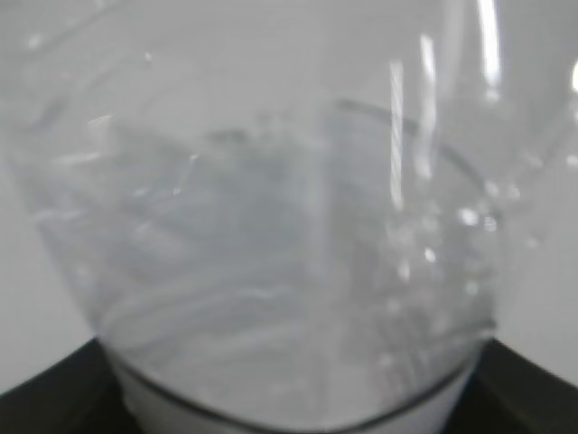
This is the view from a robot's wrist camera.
Query: What's the camera's distance to pixel (x=107, y=59)?
Result: About 13 inches
Query: Give me the depth of pixel (x=4, y=242).
Result: About 10 inches
Query: If I'm looking through this camera, how far away is pixel (x=494, y=356)?
Result: About 3 inches
Query: In terms of distance from the camera, by what margin does pixel (x=206, y=81) exceed pixel (x=520, y=415)?
Result: About 10 inches
Query: Looking at this photo, what's the depth of pixel (x=19, y=328)?
Result: About 10 inches
Query: Work out how far pixel (x=1, y=252) is from the camera's viewpoint.
Result: About 10 inches
Query: Can you estimate how far pixel (x=520, y=415) is from pixel (x=206, y=81)?
Result: About 12 inches
